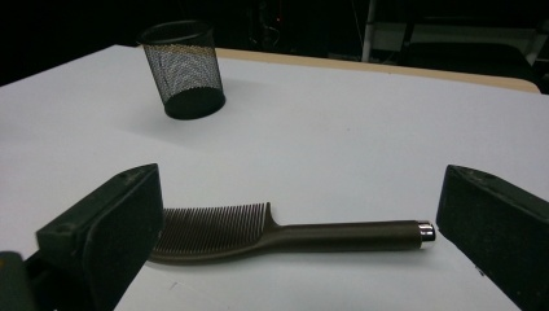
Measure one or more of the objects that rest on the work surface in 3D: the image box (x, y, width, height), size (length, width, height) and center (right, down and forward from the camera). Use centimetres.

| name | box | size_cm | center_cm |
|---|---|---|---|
| dark brown comb | [149, 203, 286, 61] | [19.2, 4.9, 2.2] | [0.7, 5.0, 20.5] |

